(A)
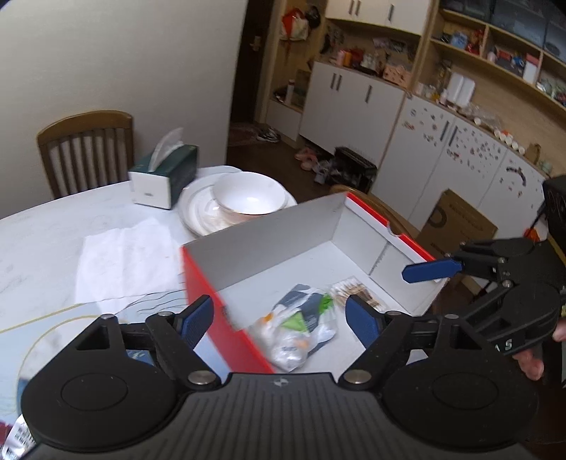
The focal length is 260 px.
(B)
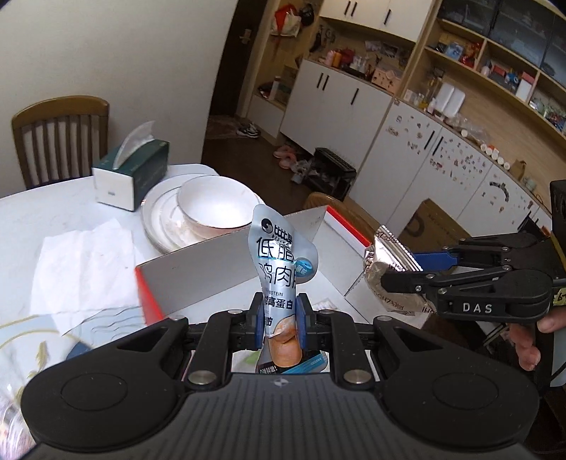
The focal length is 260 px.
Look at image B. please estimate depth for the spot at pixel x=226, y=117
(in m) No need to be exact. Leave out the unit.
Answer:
2.9
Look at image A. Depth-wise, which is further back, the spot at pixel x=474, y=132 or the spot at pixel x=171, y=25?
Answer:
spot at pixel x=474, y=132
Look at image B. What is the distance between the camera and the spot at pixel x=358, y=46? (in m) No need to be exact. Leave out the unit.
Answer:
1.9
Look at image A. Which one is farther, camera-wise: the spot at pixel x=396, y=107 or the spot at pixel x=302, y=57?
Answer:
spot at pixel x=302, y=57
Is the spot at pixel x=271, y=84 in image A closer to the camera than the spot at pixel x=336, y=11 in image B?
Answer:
No
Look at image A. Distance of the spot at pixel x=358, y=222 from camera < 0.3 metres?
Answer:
No
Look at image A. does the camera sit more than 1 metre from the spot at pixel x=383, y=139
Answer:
Yes
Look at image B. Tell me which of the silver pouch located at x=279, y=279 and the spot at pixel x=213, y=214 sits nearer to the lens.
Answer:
silver pouch located at x=279, y=279
